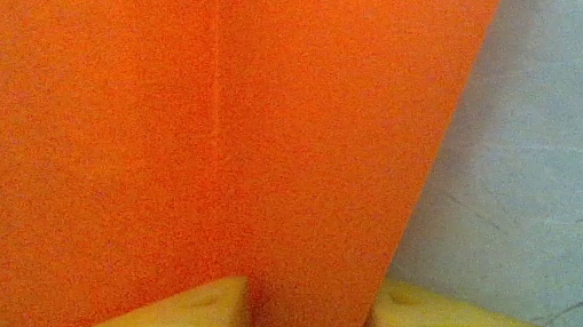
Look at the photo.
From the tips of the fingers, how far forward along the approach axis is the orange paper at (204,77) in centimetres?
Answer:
2.4 cm.
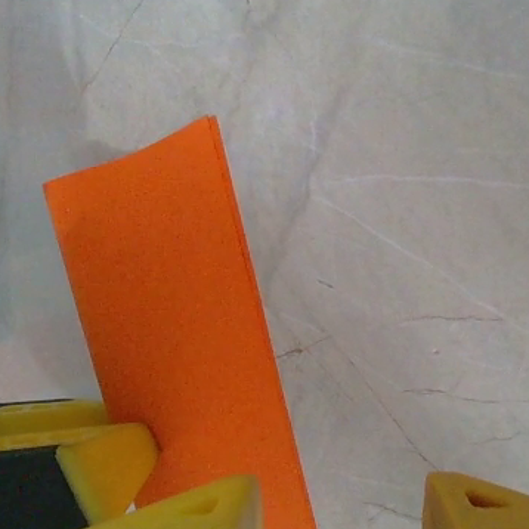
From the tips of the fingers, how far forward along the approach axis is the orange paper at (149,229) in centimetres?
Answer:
10.7 cm.
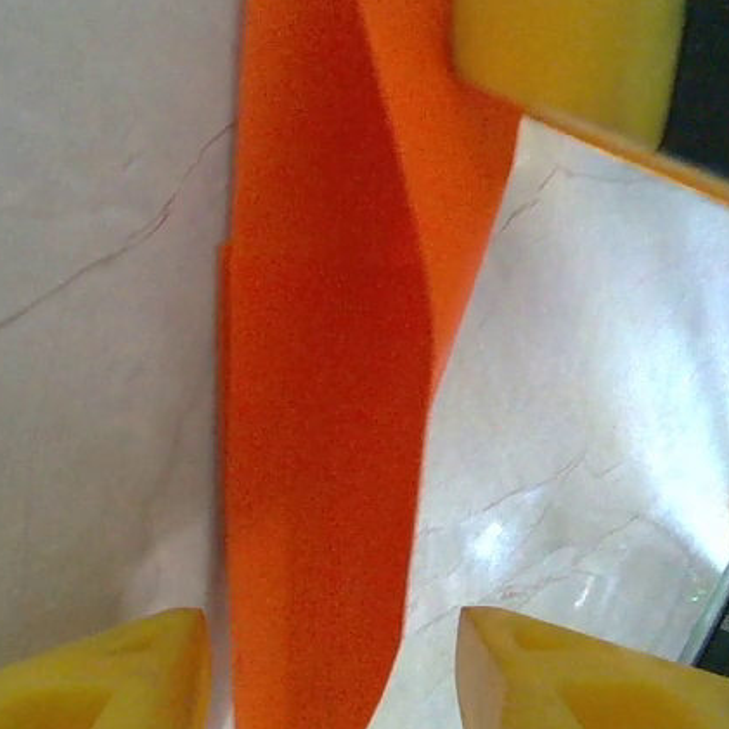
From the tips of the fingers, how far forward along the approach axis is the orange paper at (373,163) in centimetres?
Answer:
4.6 cm.
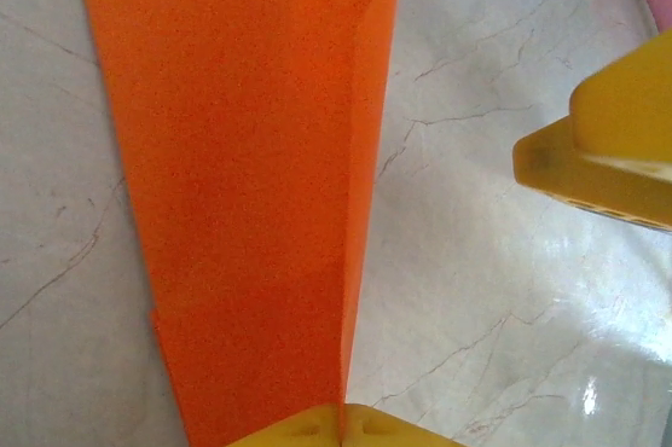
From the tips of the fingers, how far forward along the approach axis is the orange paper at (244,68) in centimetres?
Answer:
6.2 cm.
